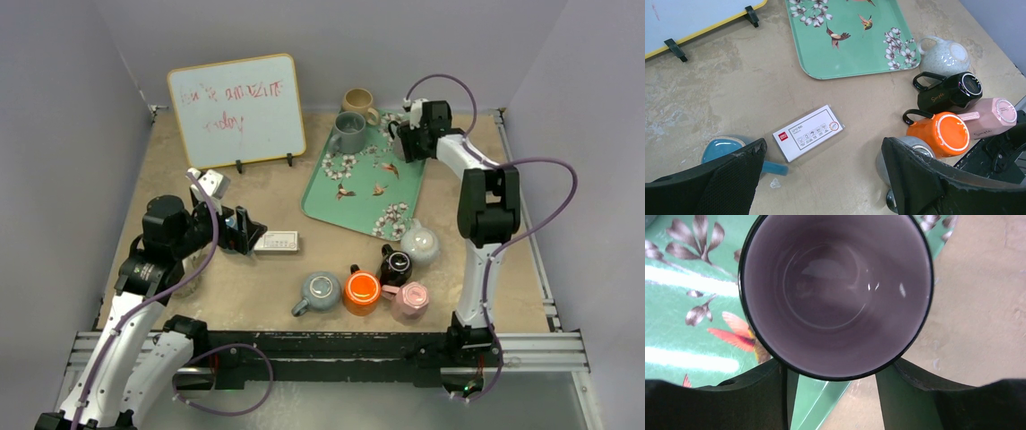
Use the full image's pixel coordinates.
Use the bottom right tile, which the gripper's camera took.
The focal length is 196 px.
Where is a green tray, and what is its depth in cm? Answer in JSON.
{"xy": [672, 336], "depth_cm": 16.2}
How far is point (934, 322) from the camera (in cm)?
19.7
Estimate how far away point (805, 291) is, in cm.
12.7
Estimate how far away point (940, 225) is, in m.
0.168
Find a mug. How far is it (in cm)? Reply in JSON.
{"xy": [835, 295], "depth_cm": 12.7}
